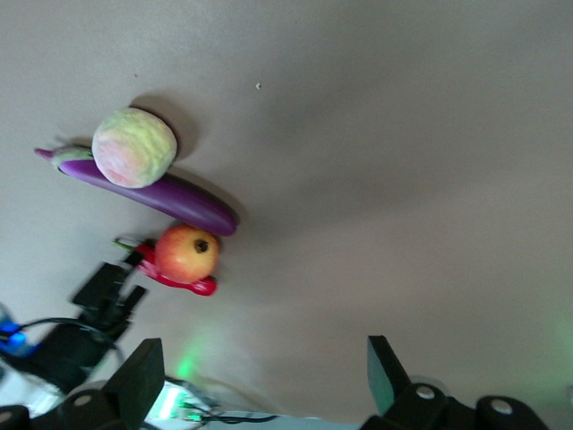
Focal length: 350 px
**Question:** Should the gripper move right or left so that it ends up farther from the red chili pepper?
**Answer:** Right.

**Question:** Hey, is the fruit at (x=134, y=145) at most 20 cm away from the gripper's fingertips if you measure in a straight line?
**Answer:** No.

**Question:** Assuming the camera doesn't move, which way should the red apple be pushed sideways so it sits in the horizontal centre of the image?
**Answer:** Right.

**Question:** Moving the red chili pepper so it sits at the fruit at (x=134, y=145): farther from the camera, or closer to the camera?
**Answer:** Closer.

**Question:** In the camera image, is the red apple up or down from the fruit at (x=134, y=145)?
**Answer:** Down.

